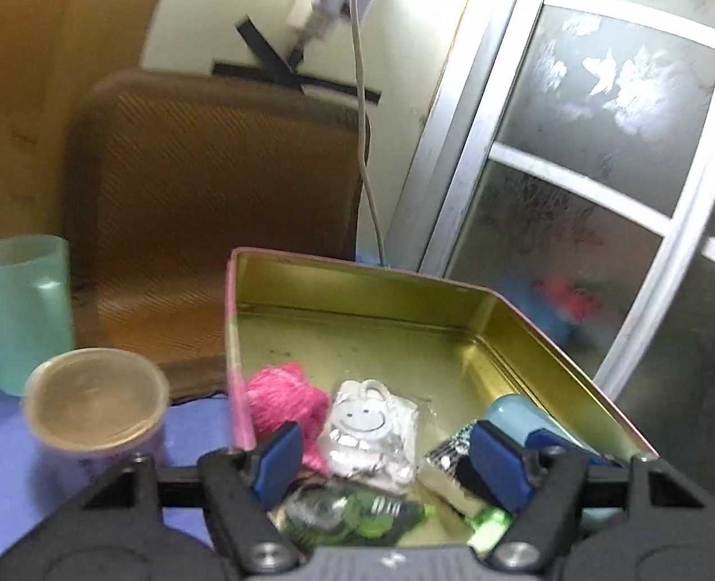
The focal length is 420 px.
What's the depth of the patterned packet at (451,452) in this frame? Round it. Tell me briefly.

About 10 inches from the camera.

Which is closer: the lidded round container at (96,402), the open gold-lined tin box at (383,289)? Tell me briefly.

The lidded round container, I think.

Compute the depth of point (243,5) in camera coordinates. Round it. Tell me briefly.

Around 14 inches.

Give me the direct distance from the lidded round container at (96,402) to the open gold-lined tin box at (383,289). Round it. Answer in a sentence.

It comes to 12 inches.

